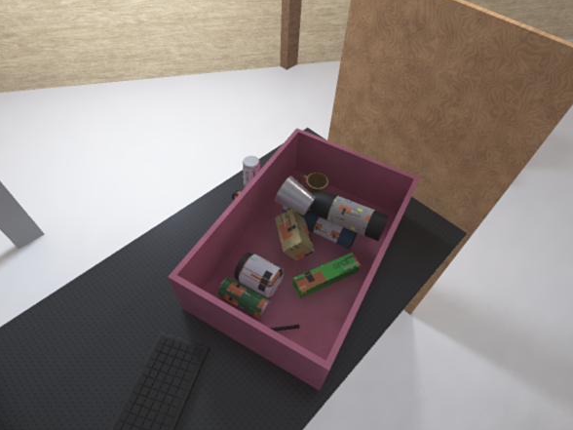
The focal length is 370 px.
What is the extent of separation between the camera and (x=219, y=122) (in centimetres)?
281.4

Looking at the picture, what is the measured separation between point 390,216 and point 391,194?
3.14 inches

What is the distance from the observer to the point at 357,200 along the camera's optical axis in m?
1.214

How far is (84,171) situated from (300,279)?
6.739ft

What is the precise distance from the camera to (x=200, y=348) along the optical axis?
2.943 feet

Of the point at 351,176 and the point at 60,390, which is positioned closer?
the point at 60,390

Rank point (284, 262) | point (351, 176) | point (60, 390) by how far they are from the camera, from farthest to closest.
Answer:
point (351, 176) → point (284, 262) → point (60, 390)

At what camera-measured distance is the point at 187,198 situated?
7.745 feet

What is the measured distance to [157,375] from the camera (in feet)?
2.821

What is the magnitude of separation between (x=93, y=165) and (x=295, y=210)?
2000mm

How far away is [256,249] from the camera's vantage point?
108.7 centimetres

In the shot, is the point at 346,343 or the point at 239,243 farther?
the point at 239,243

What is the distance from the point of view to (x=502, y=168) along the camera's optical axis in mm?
1126

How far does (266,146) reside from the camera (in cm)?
267.5

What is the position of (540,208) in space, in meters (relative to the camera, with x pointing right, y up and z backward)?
(1.667, 0.045, -2.430)

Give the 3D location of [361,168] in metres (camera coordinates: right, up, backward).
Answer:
(0.225, 0.141, -1.125)

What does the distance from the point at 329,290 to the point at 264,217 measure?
0.993 feet
